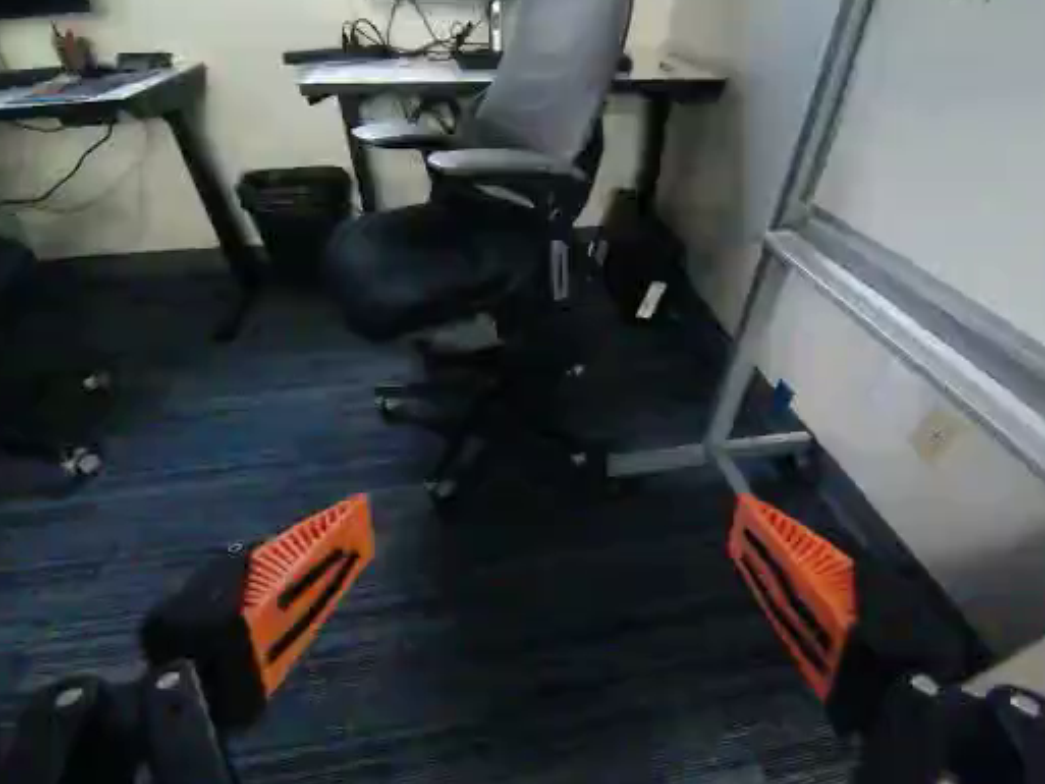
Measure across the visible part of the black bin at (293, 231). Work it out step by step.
Physical span ~ 41.9 cm
Edges: (293, 170), (293, 284)
Span in the image = 284 - 170 = 114 px
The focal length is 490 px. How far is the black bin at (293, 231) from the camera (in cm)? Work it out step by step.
Distance = focal length * physical span / span in the image = 490 * 41.9 / 114 = 180.1 cm
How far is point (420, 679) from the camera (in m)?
0.89
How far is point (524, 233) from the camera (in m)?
1.07
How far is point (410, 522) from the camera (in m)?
1.14
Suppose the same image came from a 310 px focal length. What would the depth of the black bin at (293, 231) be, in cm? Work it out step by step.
Distance = focal length * physical span / span in the image = 310 * 41.9 / 114 = 113.9 cm
